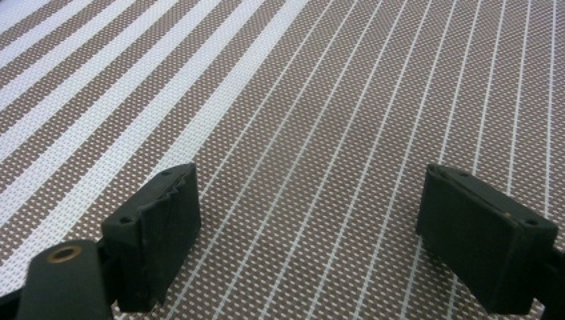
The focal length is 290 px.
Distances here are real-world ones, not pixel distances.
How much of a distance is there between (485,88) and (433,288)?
0.099 metres

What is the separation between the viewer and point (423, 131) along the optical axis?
0.404ft

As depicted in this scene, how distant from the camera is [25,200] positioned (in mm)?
106

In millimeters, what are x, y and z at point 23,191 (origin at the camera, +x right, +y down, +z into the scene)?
(-98, 12, 108)

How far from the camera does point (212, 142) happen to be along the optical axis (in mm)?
119

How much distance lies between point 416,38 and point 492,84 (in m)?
0.044

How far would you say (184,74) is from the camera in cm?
13.8

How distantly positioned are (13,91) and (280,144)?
12.7 centimetres

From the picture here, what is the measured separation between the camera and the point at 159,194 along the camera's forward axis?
0.227 feet

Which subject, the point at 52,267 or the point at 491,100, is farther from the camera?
the point at 491,100

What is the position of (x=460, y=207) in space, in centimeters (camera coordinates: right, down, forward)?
(4.4, 1.2, 7.1)

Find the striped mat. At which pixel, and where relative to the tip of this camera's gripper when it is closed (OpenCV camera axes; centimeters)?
(320, 100), offset (0.8, -3.3, 1.8)

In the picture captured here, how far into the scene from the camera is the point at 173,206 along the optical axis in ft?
0.239

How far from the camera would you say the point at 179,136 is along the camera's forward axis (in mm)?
120

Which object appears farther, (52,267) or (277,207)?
(277,207)

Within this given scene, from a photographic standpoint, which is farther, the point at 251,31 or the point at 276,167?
the point at 251,31

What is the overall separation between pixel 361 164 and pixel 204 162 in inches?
2.45

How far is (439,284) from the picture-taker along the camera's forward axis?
9.3 centimetres
